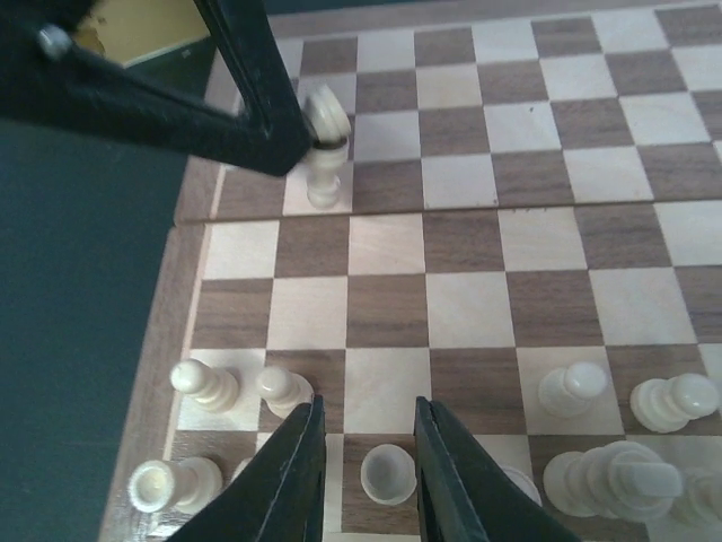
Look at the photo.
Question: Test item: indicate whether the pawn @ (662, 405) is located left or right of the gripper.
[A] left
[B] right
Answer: B

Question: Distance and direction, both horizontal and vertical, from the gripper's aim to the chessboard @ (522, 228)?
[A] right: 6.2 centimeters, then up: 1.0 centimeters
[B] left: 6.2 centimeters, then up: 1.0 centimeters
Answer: A

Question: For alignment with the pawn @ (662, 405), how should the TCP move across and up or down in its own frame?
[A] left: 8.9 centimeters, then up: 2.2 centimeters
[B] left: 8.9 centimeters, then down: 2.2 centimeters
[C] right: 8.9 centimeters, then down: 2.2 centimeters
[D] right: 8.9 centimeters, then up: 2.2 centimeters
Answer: C

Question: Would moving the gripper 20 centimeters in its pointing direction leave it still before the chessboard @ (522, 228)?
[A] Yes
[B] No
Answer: B

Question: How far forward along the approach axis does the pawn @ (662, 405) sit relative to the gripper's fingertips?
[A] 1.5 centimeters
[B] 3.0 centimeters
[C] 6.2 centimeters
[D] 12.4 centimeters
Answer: B

